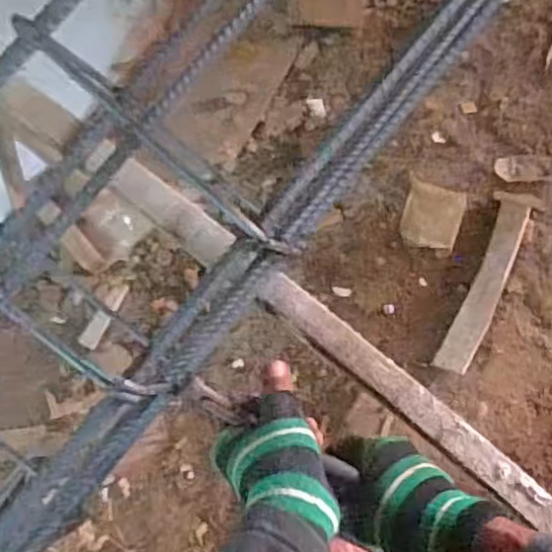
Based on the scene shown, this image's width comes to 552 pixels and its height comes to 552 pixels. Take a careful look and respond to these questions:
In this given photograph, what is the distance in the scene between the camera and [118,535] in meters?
1.35

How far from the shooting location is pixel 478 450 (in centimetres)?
57.3

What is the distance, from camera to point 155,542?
1342mm

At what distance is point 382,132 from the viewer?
1457 millimetres

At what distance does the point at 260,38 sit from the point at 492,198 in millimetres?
592

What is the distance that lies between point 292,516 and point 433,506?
0.12m

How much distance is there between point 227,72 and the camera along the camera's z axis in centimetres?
150.4

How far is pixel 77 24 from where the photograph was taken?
155.9cm

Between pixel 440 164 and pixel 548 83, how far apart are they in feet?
0.96

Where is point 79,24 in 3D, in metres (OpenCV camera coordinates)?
(-0.375, -0.497, 1.560)

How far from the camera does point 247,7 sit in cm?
155.7

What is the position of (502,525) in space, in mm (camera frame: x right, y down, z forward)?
(168, 187, 478)

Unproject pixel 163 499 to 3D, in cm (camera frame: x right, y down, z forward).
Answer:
(-20.8, 43.2, 135.4)

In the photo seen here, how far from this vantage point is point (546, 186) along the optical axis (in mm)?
1370

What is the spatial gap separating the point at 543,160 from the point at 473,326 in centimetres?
38.7

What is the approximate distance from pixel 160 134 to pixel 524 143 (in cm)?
73.3

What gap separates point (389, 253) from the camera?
1390 millimetres
